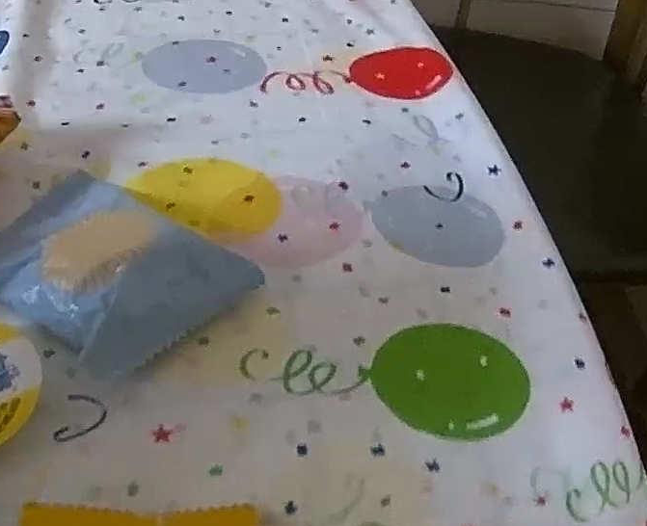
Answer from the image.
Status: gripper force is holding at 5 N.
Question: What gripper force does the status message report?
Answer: The status message reports a gripper force of 5 N.

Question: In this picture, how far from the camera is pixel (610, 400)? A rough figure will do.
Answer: 8 inches.

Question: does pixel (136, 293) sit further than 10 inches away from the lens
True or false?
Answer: False.

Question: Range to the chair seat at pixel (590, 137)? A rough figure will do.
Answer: 34 inches.

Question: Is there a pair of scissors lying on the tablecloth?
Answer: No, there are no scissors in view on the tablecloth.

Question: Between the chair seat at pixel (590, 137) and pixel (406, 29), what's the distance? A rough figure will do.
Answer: 24 inches.

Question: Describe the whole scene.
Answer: A table is covered with a white cloth printed with colorful balloons, curly ribbons and small stars. A light blue packet lies on the left side, with parts of other yellow items at the left and bottom edges. A dark seat is visible beside the table at the upper right.

